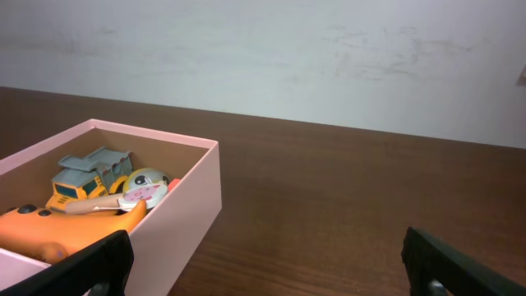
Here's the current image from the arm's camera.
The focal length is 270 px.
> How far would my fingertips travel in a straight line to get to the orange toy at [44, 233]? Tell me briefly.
Something like 239 mm.
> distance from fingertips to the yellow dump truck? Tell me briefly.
About 283 mm from the yellow dump truck.
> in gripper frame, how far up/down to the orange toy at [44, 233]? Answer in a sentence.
Move the gripper 95 mm down.
